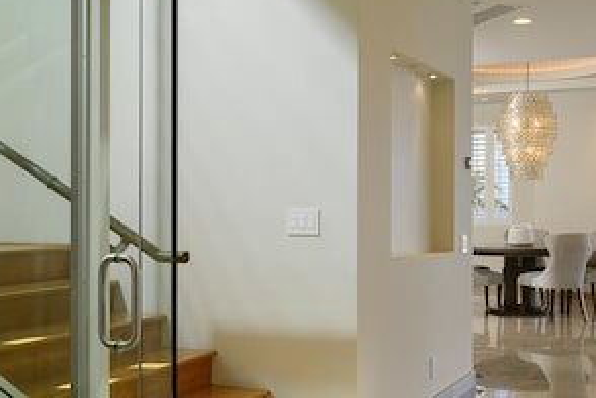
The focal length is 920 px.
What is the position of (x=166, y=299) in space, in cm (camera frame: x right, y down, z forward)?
(-42, 32, 296)

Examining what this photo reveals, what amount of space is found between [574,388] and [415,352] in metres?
1.88

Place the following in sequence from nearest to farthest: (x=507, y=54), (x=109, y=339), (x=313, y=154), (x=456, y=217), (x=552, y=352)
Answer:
(x=109, y=339) → (x=313, y=154) → (x=456, y=217) → (x=552, y=352) → (x=507, y=54)

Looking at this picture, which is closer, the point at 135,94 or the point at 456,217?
the point at 135,94

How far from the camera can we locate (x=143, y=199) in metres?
2.93

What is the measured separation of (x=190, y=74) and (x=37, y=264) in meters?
2.13

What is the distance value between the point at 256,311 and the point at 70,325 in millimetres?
1857

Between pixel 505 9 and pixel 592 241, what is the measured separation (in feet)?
15.7

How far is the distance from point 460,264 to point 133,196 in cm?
338

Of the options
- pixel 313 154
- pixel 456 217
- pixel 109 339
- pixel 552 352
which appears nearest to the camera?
pixel 109 339

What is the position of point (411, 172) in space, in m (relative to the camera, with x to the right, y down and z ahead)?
(0.68, -0.16, 5.51)

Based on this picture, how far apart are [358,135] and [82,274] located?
1.89 m

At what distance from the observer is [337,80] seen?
14.3ft

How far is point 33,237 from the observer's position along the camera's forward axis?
2.68 meters

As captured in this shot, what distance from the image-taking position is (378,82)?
4.60 m

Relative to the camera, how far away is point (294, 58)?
4.45 meters

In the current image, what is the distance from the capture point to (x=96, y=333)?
2.79 m

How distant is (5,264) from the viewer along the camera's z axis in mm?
2620

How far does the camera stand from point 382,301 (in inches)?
184

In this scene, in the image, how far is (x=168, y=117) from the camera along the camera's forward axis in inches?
118

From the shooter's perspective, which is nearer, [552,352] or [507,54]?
[552,352]

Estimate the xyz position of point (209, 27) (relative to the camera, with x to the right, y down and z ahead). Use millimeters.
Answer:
(-441, -851, 4586)

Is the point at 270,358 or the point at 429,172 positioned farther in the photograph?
the point at 429,172
